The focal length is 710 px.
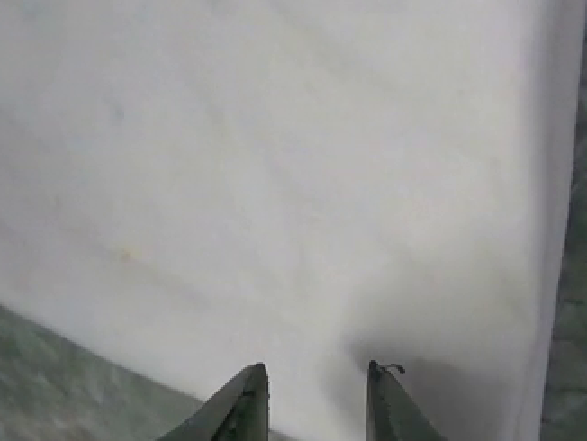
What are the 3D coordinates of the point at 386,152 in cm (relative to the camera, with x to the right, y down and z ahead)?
(1.9, -1.4, 14.8)

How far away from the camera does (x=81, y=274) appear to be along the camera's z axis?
0.233m

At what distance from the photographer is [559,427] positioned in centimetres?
15.4

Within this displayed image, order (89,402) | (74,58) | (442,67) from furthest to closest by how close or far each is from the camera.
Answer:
(89,402) → (74,58) → (442,67)

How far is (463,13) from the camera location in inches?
4.93

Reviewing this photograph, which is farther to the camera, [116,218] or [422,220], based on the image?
[116,218]

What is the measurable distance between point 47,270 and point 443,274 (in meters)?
0.152

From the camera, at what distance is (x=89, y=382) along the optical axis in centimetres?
29.6

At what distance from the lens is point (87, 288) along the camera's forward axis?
0.233 meters

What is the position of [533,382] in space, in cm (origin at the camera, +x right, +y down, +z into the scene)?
(5.1, 3.4, 14.5)

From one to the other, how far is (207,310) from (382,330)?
0.058m

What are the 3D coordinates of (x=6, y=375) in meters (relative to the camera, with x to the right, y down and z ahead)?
(-0.141, 0.076, 0.351)

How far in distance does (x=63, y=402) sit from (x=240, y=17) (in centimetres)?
22.3

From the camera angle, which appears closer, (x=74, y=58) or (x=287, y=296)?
(x=287, y=296)

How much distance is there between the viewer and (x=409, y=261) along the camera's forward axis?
153 mm

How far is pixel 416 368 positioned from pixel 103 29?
0.116m

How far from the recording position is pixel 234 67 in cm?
16.7

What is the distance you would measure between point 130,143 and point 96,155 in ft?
0.052

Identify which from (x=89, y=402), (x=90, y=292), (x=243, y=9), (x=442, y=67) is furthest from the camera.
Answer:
(x=89, y=402)

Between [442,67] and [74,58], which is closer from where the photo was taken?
[442,67]

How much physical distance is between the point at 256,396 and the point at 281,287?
0.179 ft

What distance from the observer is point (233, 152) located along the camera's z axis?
0.176 metres

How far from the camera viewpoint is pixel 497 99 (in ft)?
0.416
